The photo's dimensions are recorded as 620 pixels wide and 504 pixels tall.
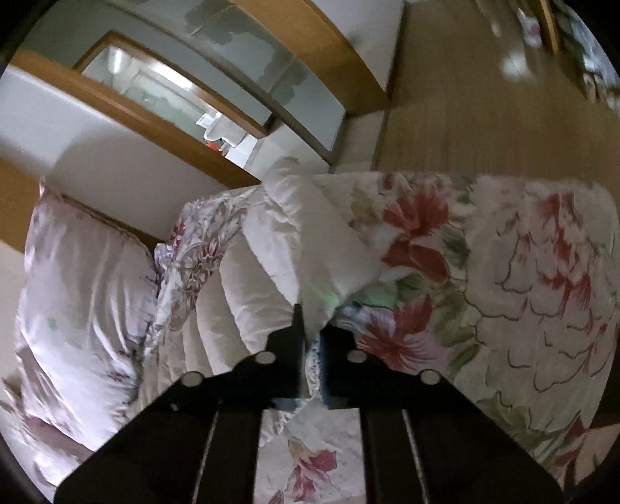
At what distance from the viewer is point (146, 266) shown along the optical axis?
34.2 centimetres

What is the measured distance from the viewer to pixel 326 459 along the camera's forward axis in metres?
0.124

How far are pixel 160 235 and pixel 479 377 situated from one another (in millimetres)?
501

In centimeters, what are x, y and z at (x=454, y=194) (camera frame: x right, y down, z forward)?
(9.6, -3.9, 13.3)

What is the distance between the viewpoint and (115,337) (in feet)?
0.856

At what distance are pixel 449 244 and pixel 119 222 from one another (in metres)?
0.491

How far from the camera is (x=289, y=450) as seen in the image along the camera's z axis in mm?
140

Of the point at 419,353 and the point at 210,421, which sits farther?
the point at 419,353

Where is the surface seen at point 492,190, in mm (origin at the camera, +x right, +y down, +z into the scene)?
(121, -42, 119)

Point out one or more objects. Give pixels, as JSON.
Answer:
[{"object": "jacket sleeve", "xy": [310, 232]}]

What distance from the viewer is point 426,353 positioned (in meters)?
0.118

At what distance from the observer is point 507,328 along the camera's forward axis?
0.096m

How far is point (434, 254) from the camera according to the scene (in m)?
0.132

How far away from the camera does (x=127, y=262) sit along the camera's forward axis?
1.036ft

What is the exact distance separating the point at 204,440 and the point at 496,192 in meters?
0.188

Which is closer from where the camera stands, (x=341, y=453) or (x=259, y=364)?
(x=259, y=364)

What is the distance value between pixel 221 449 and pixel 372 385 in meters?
0.047
